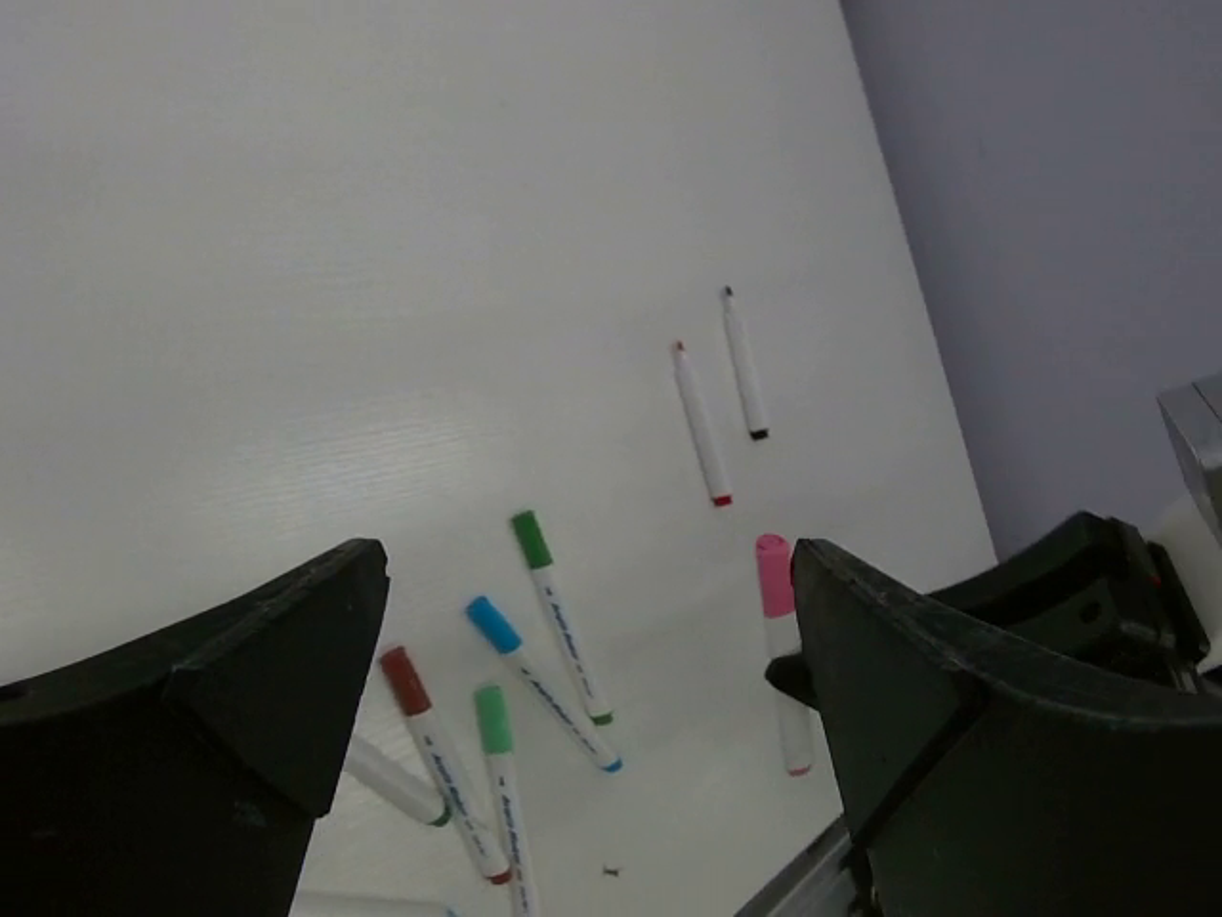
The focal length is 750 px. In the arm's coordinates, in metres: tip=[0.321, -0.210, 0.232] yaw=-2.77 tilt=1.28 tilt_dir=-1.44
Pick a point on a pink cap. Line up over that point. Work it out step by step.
Pink cap: pixel (770, 545)
Where the gripper would land: (279, 630)
Error right in the image ≈ 0.117 m
Error up in the image ≈ 0.024 m
Image right, in the arm's axes = (cos(yaw), sin(yaw)) = (cos(-2.77), sin(-2.77)) = (-0.932, -0.363)
Image up, in the arm's axes = (-sin(yaw), cos(yaw)) = (0.363, -0.932)
Move = error right * image right + error up * image up = 0.117 * (-0.932, -0.363) + 0.024 * (0.363, -0.932) = (-0.100, -0.065) m
New position = tip + move = (0.321, -0.210) + (-0.100, -0.065) = (0.221, -0.275) m
Distance to move = sqrt((-0.100)^2 + (-0.065)^2) = 0.119 m
Lined up before the move (within 0.02 m)? 0.119 >= 0.02, so no
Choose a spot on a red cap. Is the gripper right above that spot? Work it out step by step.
Red cap: pixel (401, 673)
Where the gripper would land: (279, 630)
Error right in the image ≈ 0.054 m
Error up in the image ≈ -0.016 m
Image right, in the arm's axes = (cos(yaw), sin(yaw)) = (cos(-2.77), sin(-2.77)) = (-0.932, -0.363)
Image up, in the arm's axes = (-sin(yaw), cos(yaw)) = (0.363, -0.932)
Move = error right * image right + error up * image up = 0.054 * (-0.932, -0.363) + (-0.016) * (0.363, -0.932) = (-0.056, -0.005) m
New position = tip + move = (0.321, -0.210) + (-0.056, -0.005) = (0.265, -0.215) m
Distance to move = sqrt((-0.056)^2 + (-0.005)^2) = 0.056 m
Lined up (within 0.02 m)? 0.056 >= 0.02, so no
